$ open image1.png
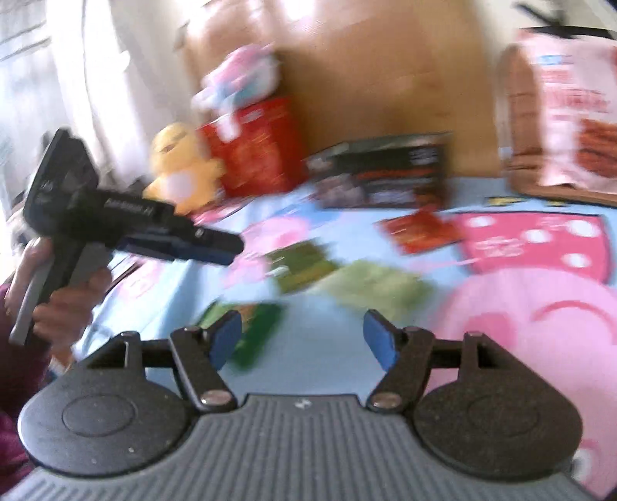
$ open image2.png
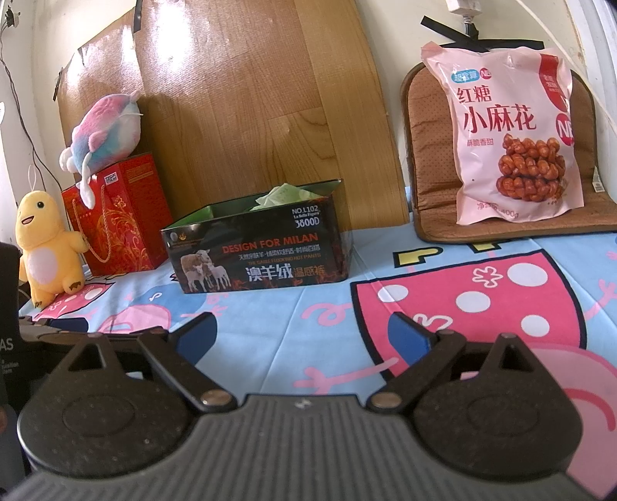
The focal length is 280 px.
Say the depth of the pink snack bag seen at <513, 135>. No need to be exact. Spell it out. Two hundred forty-eight millimetres
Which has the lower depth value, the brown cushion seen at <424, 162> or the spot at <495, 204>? The spot at <495, 204>
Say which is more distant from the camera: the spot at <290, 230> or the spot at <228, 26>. The spot at <228, 26>
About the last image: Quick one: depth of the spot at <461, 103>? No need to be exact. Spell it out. Two hundred seventy-two millimetres
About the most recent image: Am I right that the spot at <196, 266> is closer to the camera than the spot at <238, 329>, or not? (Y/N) N
